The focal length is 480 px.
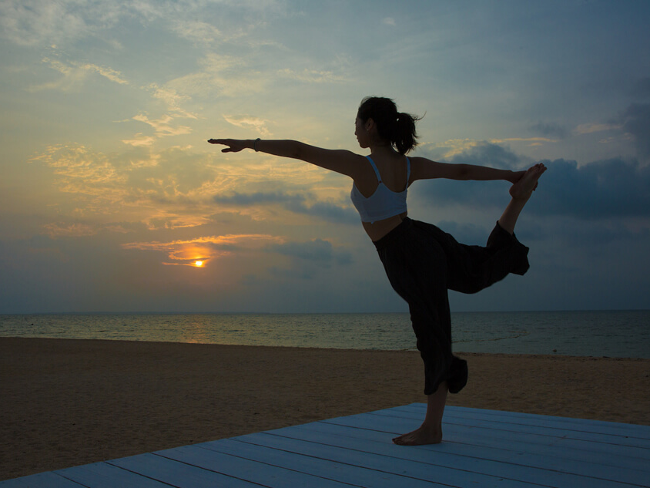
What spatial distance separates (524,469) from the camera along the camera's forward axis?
226 centimetres

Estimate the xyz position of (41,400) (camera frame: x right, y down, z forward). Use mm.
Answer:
(-5467, 3008, 9188)

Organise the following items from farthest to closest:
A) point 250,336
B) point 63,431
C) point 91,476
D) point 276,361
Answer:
point 250,336
point 276,361
point 63,431
point 91,476

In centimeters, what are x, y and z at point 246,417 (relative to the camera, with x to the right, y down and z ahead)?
(-126, 279, 769)

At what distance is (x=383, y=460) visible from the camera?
2407 millimetres

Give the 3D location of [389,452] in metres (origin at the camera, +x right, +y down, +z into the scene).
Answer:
(0.35, 1.12, 2.57)

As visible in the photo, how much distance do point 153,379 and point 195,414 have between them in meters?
5.27

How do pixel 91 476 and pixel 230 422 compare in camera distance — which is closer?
pixel 91 476

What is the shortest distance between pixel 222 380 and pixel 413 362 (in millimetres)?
7314

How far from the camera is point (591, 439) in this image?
286 centimetres

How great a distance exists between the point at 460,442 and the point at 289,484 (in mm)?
1195

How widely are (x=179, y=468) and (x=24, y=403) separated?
8.37m

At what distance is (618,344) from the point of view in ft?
110

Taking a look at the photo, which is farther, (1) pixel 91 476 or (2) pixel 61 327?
(2) pixel 61 327

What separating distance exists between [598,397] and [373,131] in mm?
9478

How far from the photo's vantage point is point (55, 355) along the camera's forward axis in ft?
64.4

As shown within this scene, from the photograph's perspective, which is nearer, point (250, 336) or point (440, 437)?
point (440, 437)

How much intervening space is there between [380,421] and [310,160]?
197 centimetres

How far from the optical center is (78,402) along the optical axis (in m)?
9.09

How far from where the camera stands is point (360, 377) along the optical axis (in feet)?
42.3

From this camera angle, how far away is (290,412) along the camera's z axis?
8.12 metres

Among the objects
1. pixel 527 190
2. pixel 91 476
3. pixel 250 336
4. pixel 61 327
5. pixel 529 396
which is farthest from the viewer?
pixel 61 327

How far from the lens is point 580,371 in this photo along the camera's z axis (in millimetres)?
13998
